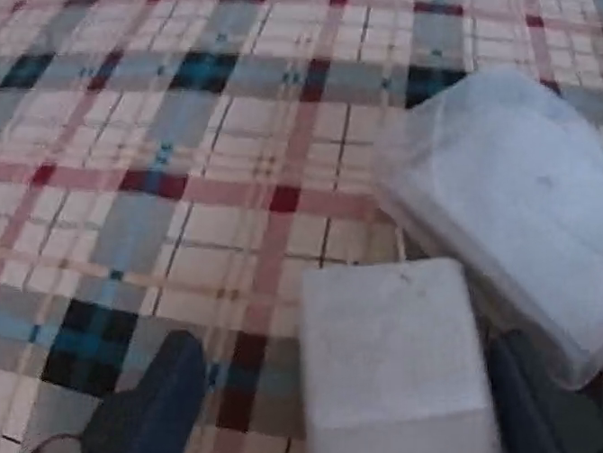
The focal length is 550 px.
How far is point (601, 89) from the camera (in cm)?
18.7
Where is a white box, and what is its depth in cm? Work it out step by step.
Location: (396, 384)
Edge pixels: (303, 385), (485, 372)
Span in pixels = sqrt((485 - 303)**2 + (385 - 372)**2) = 182 px
Actual span ~ 3.6 cm
Depth = focal length * actual span / span in pixels = 550 * 3.6 / 182 = 10.9 cm
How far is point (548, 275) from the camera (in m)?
0.114
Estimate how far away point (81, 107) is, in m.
0.183
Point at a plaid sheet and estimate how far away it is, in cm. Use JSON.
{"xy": [106, 128], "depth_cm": 17.5}
